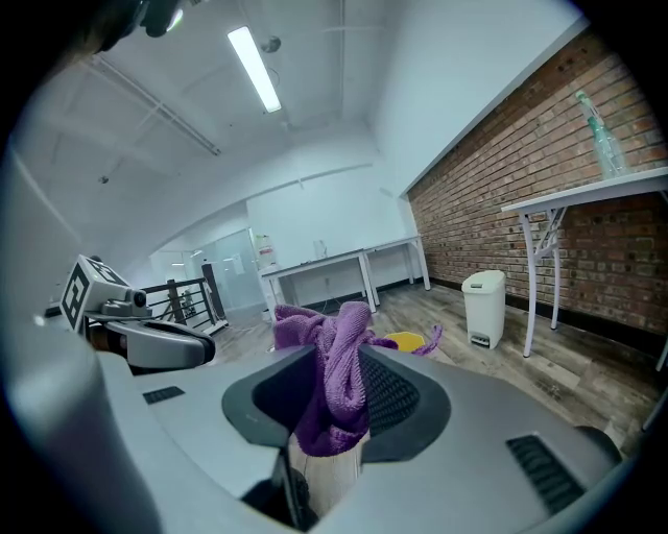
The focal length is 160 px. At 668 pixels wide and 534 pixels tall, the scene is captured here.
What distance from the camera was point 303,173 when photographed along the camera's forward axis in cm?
229.7

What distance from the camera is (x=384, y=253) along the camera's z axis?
2362mm

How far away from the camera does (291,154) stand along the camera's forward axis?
228.3 centimetres

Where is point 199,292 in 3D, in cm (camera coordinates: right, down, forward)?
(-250.4, 43.4, 229.0)

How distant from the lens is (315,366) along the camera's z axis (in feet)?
0.329

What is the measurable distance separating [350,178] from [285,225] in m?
1.261

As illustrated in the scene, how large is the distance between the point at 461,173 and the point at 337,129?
2272 millimetres

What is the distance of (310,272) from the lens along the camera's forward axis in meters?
2.417

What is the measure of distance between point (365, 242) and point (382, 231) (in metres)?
0.313

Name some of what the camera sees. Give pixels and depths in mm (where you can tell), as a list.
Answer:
- yellow trash bin (406, 341): 684 mm
- purple cloth (337, 359): 100 mm
- small red-and-white sign (265, 250): 2150 mm
- brick wall (520, 194)

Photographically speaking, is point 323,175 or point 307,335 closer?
point 307,335

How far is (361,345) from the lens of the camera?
0.101m

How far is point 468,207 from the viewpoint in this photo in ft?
3.778

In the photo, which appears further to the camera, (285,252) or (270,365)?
(285,252)

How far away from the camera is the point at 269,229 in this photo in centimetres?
233.7

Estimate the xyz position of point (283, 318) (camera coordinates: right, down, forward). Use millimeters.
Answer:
(-45, 41, 120)

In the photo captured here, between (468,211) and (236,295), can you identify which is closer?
(468,211)

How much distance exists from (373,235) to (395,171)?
3.382 feet
